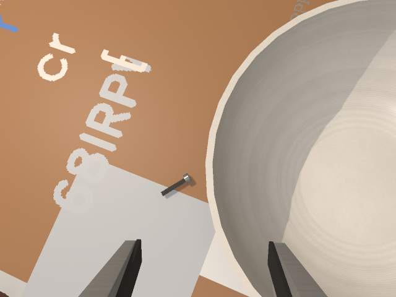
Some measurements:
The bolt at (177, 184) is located 0.084 m from the end effector's fingertips.
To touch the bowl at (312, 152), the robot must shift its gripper 0.060 m to the right, 0.014 m up and 0.083 m forward.
